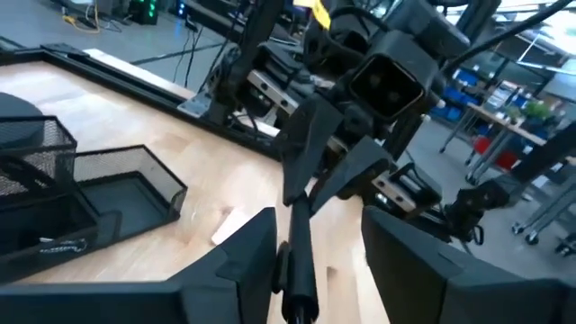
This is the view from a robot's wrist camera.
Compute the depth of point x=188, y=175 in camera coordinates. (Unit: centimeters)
46.4
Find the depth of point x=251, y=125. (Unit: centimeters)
67.2
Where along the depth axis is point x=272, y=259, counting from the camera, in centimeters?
9.1
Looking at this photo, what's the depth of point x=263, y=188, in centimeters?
52.1
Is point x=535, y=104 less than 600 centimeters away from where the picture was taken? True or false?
true
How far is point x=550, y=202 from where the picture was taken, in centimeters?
317.2
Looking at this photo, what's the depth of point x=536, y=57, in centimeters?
434.0
